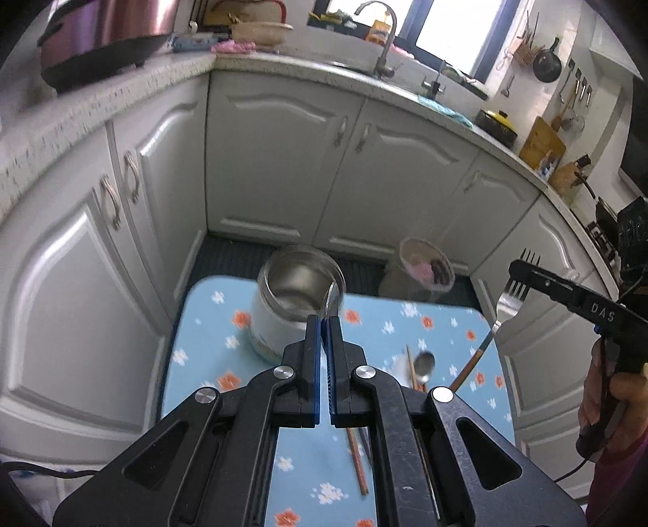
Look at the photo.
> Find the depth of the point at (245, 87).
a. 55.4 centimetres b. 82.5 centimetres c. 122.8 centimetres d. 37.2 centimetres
a. 55.4 centimetres
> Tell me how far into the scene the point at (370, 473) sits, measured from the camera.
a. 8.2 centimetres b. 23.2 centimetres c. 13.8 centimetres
b. 23.2 centimetres
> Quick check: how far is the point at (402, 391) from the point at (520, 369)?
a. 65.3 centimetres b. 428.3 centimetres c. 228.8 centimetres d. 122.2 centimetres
d. 122.2 centimetres
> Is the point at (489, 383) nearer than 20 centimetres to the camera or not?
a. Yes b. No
b. No
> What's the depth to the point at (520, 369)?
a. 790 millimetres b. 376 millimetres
a. 790 millimetres
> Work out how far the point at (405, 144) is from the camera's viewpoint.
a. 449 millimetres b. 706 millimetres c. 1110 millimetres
b. 706 millimetres
